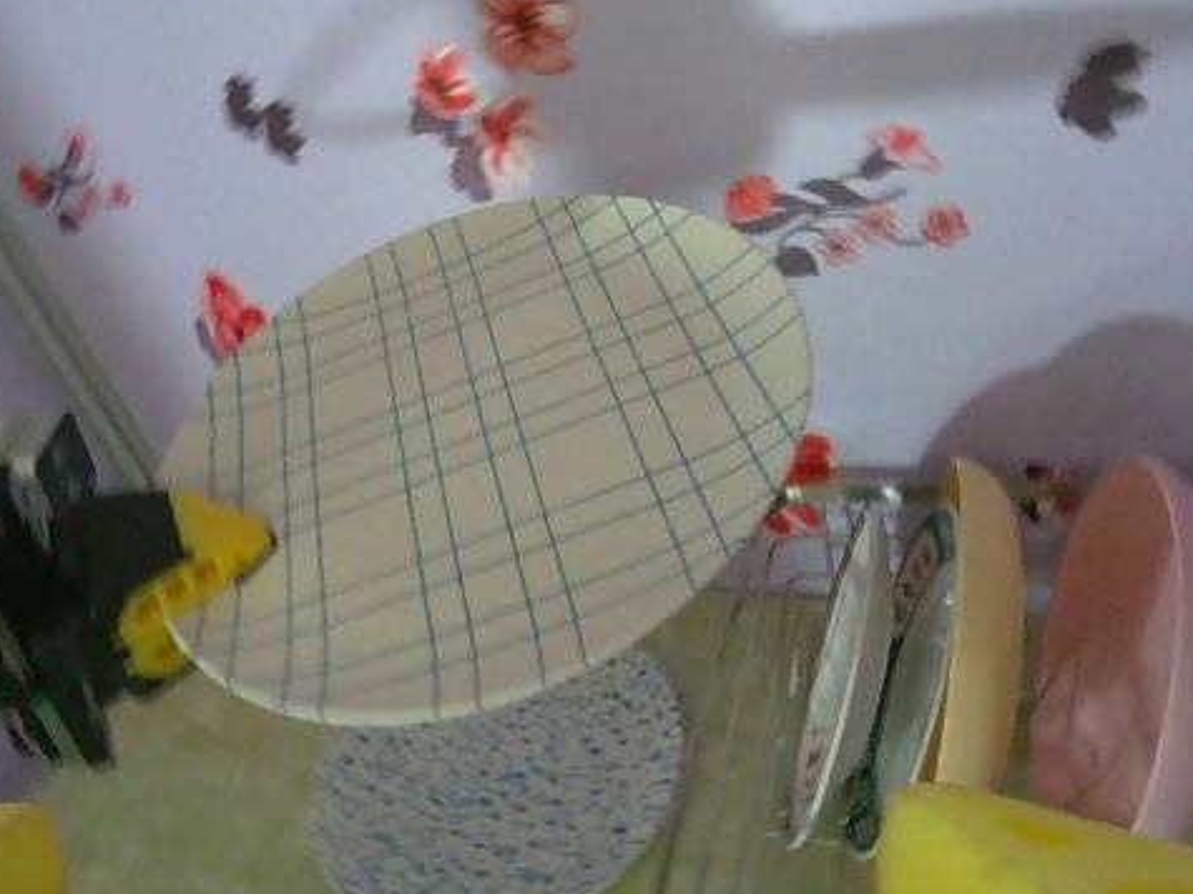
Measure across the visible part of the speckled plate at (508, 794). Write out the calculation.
Physical size: about 23.4 cm
Edges: (321, 863), (681, 760)
Size in the image = sqrt((681 - 321)^2 + (863 - 760)^2) = 374 px
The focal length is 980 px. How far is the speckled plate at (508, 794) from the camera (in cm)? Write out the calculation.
Distance from the camera = focal length * physical size / size in the image = 980 * 23.4 / 374 = 61.3 cm
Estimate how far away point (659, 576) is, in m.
0.281
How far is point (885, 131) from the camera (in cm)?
47.8
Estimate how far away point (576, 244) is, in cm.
40.5
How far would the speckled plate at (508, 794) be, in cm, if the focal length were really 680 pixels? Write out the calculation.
Distance from the camera = focal length * physical size / size in the image = 680 * 23.4 / 374 = 42.5 cm
